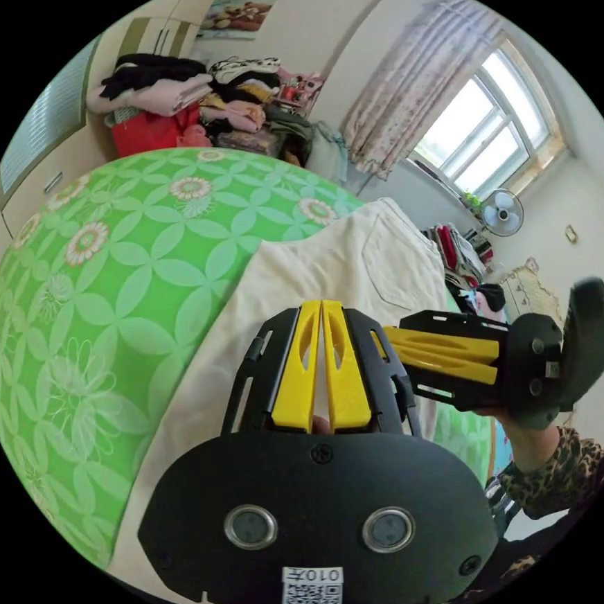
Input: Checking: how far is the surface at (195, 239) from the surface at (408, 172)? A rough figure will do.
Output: Approx. 200 cm.
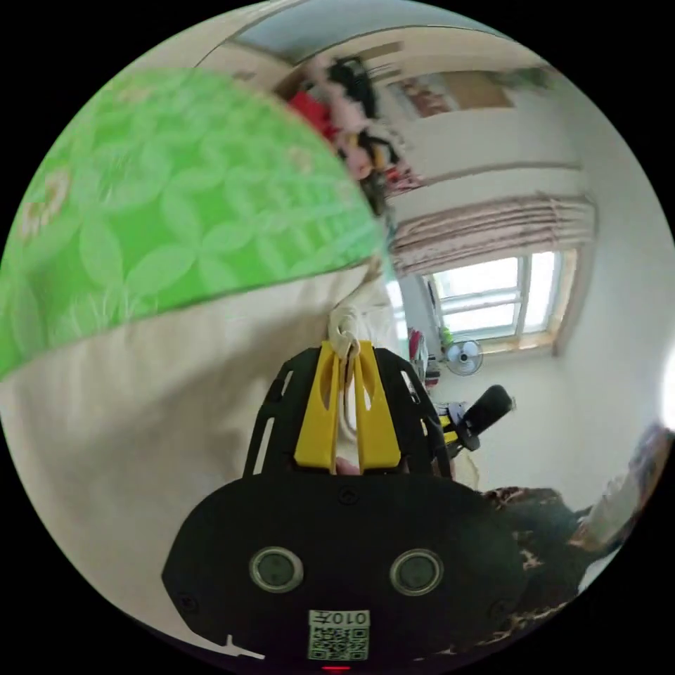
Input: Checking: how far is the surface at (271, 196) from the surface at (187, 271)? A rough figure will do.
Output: Approx. 16 cm.
